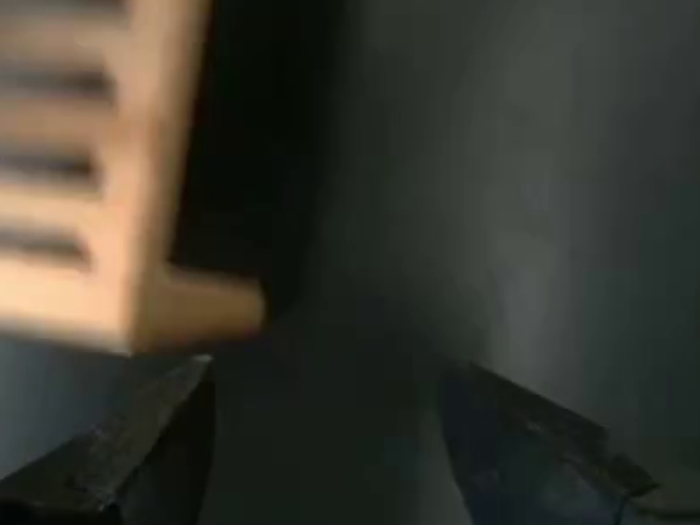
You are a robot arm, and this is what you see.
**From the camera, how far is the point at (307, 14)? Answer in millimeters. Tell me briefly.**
337 mm or so.

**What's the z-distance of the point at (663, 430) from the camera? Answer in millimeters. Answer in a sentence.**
It's about 303 mm away.

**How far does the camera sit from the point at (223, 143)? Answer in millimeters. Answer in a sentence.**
It's 337 mm away.

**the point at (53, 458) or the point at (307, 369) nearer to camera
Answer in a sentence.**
That's the point at (53, 458).

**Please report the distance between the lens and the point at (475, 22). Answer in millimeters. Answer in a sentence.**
The depth is 327 mm.

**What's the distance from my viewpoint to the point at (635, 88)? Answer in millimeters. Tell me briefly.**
Roughly 317 mm.

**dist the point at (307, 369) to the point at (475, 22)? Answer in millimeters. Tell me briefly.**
~213 mm

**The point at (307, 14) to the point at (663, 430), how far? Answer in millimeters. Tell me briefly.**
294 mm

